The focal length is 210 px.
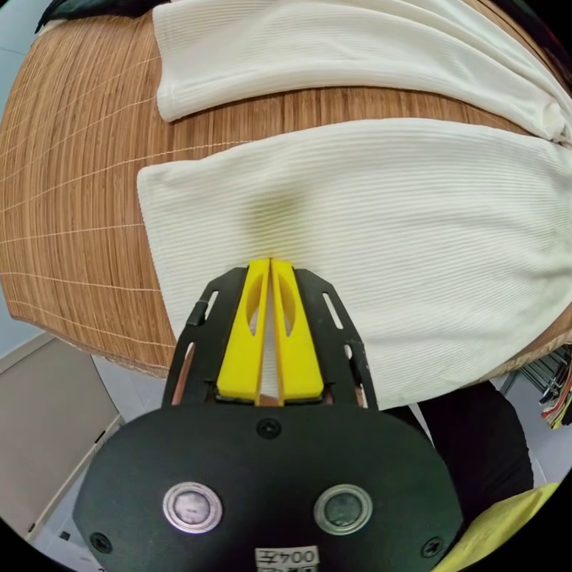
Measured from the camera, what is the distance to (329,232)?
14.7 cm

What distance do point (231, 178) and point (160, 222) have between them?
7.2 centimetres

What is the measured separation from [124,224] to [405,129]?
262mm

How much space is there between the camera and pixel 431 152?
0.118m

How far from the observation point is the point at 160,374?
0.213 meters

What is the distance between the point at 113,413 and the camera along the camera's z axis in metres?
1.128

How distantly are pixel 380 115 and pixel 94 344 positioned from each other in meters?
0.426

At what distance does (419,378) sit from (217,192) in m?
0.260

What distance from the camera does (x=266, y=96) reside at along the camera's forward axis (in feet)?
0.402

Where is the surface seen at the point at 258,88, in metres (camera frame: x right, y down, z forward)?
(-0.018, -0.152, 0.113)

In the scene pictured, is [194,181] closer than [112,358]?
Yes

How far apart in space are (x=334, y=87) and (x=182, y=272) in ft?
0.667

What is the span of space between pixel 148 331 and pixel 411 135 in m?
0.305

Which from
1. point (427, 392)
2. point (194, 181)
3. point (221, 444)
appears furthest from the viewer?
point (427, 392)

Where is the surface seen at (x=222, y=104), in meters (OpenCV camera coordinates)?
(-0.050, -0.150, 0.125)

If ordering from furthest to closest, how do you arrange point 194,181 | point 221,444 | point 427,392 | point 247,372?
point 427,392
point 194,181
point 247,372
point 221,444

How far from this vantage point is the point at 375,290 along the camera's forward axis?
0.518 feet

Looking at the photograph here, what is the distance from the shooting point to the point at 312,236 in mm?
149

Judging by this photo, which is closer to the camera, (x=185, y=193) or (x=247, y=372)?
(x=247, y=372)

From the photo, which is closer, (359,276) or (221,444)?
(221,444)

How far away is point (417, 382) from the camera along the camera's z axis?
0.185 m

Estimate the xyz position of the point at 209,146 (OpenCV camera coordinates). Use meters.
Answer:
(-0.062, -0.114, 0.138)

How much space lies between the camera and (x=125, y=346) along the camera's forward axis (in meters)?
0.203
